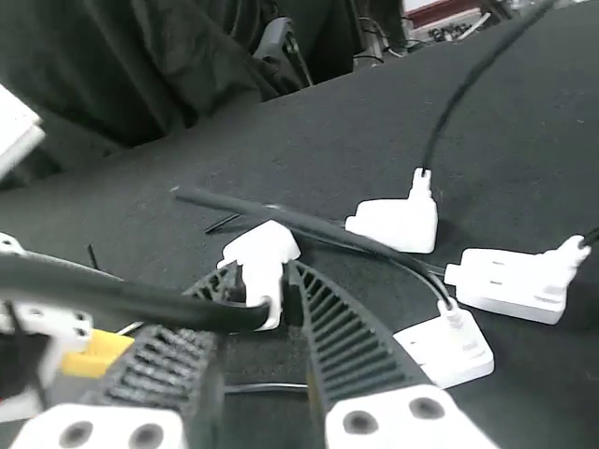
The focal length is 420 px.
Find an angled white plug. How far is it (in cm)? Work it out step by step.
Location: (399, 222)
Edges: (357, 210), (436, 210)
Apparent size = 436 - 357 = 79 px
True size ≈ 5.0 cm
Depth = focal length · true size / apparent size = 420 · 5.0 / 79 = 26.6 cm
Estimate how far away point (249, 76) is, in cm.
44.8
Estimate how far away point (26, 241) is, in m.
0.447
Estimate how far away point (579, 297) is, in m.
0.212
